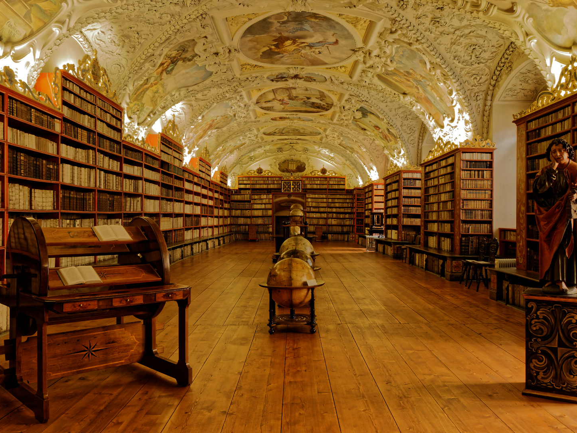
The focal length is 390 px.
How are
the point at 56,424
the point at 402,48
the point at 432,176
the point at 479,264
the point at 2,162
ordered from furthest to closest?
the point at 432,176, the point at 402,48, the point at 479,264, the point at 2,162, the point at 56,424

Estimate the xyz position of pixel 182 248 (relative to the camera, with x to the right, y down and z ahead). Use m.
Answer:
(-3.94, 1.20, 14.48)

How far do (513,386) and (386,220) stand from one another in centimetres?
1493

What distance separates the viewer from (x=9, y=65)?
5734mm

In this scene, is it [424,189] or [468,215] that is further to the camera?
[424,189]

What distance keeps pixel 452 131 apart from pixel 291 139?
13.9 metres

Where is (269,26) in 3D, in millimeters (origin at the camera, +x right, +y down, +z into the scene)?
(-482, -4955, 10085)

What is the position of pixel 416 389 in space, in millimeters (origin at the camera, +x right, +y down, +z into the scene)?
(1149, 1542, 3420)

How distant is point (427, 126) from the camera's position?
12.4 meters

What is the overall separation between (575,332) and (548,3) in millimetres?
5714

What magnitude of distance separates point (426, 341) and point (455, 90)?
771cm

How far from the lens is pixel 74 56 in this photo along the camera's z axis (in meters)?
8.00

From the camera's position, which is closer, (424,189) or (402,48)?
(402,48)

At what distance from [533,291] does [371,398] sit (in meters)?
1.79

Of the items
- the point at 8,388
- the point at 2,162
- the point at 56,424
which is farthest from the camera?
the point at 2,162

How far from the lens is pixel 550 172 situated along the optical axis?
11.9ft

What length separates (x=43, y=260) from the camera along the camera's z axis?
9.60 ft

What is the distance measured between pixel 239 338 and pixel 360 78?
10508 mm

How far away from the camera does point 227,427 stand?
2.80 m

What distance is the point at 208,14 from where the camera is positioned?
910 cm

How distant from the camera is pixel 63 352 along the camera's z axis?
11.5 feet

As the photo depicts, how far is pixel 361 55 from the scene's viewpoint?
11217mm

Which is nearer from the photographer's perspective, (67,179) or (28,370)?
(28,370)
